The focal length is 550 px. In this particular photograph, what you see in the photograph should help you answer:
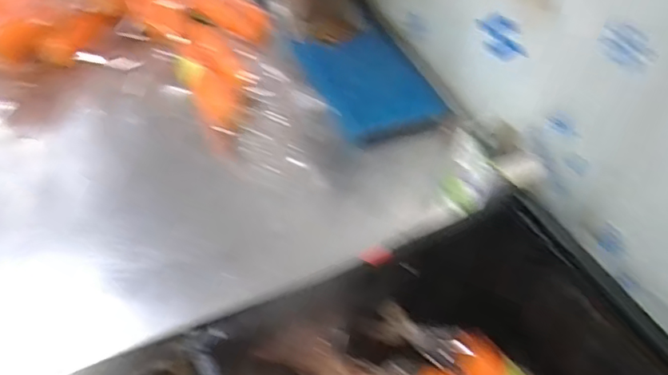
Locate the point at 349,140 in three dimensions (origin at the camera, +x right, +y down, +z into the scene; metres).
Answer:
(0.021, -0.064, 0.756)

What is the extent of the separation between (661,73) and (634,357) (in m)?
0.289

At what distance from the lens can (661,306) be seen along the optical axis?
1.936ft

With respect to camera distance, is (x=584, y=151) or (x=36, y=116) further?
(x=36, y=116)

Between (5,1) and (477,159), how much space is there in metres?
0.658

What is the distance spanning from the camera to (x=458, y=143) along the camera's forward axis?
0.654 metres

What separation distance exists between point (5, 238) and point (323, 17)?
551 millimetres

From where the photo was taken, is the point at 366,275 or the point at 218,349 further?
the point at 366,275

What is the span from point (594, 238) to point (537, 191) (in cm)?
8.8

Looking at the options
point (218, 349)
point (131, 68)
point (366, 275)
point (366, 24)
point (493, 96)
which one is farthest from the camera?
point (366, 24)

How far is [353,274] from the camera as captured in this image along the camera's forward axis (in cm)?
56.7

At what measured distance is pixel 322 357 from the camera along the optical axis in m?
0.599

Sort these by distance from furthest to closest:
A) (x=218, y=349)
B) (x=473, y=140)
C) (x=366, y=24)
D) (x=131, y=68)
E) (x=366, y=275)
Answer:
(x=366, y=24) > (x=131, y=68) > (x=473, y=140) > (x=366, y=275) > (x=218, y=349)

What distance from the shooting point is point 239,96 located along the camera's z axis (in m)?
0.754

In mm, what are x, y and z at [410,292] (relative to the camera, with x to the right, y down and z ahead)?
(131, 180, 950)

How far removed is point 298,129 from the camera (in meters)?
0.736

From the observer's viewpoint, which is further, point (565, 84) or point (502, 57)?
point (502, 57)

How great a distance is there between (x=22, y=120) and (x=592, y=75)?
2.360 ft

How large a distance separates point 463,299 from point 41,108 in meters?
0.702

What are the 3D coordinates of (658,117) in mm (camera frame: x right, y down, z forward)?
(314, -68, 536)

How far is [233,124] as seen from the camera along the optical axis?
2.452 feet

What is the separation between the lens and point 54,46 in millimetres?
777

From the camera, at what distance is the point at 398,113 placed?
0.769 m
